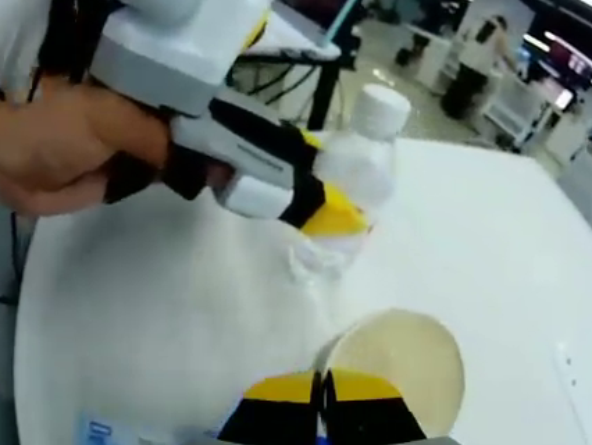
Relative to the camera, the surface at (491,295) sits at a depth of 29.2cm.
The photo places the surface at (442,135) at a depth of 256.9cm.
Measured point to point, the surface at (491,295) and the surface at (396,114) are 27.3cm apart.
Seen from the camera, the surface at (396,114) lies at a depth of 14.9cm.
